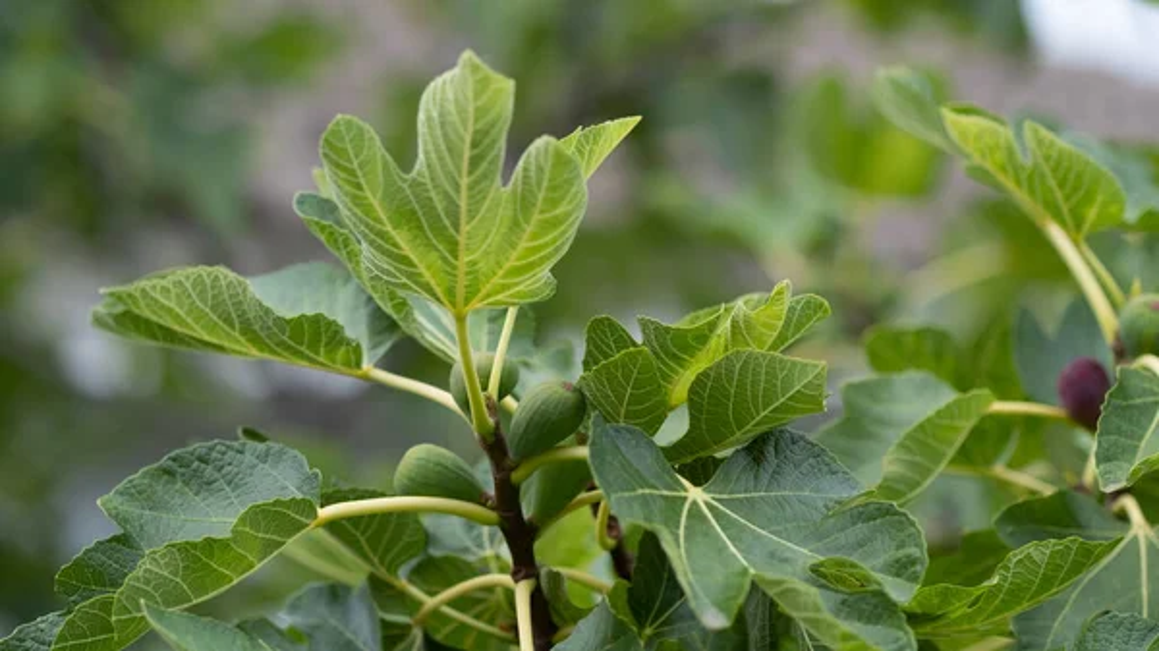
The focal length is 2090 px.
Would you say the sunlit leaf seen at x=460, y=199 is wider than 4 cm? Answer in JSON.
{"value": true}
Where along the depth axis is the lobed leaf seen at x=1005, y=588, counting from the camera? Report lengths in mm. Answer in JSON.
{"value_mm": 824}
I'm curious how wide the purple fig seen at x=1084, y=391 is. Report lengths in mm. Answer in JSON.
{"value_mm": 34}
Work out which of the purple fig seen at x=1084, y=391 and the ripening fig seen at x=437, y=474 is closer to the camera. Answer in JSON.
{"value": "ripening fig"}
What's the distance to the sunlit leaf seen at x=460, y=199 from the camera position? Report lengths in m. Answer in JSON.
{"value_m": 0.791}
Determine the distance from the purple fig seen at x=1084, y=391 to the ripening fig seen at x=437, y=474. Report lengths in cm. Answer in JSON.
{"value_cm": 33.2}
